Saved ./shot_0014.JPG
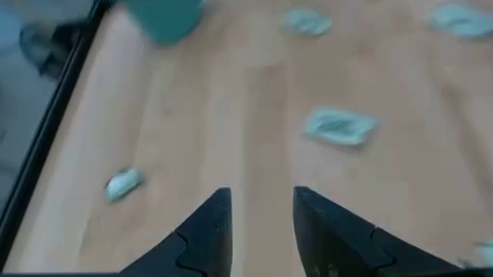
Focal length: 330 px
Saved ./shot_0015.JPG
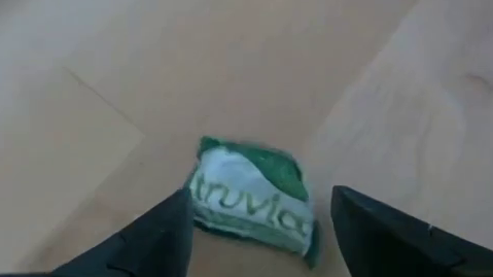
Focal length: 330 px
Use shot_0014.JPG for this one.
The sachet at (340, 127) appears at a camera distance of 31.1 centimetres.
